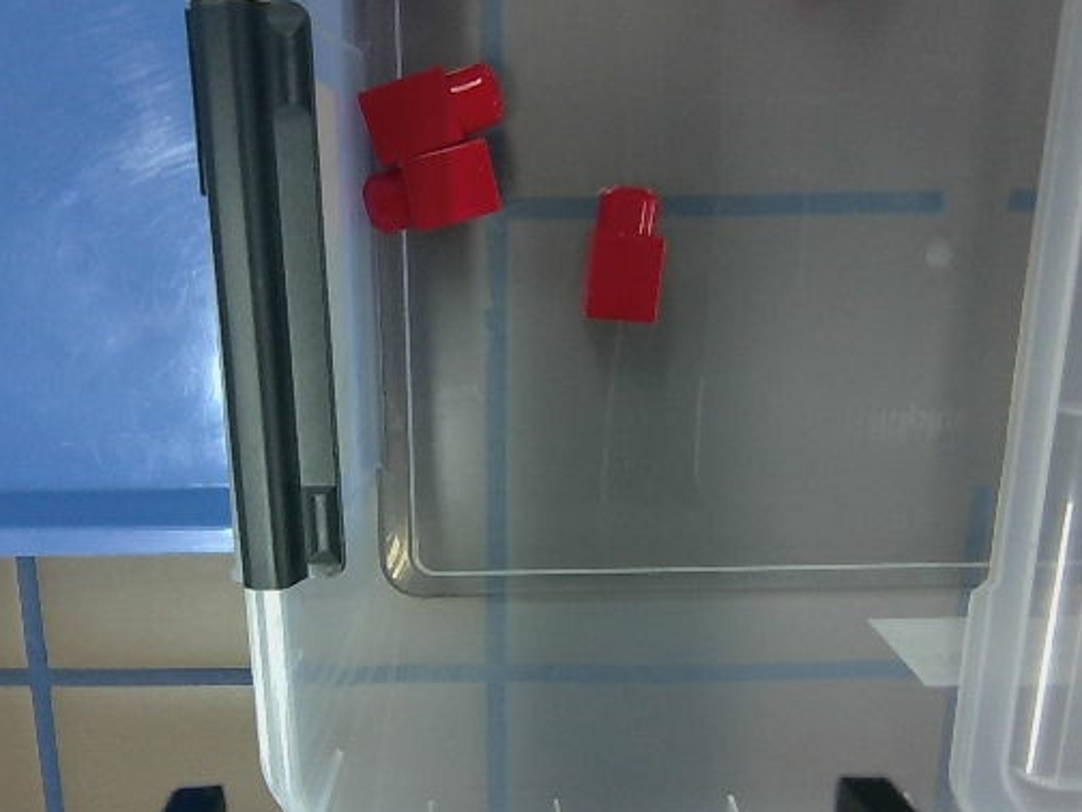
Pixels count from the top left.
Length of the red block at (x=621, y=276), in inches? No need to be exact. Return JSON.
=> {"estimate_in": 2}
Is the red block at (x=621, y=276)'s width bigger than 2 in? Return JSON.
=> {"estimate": false}
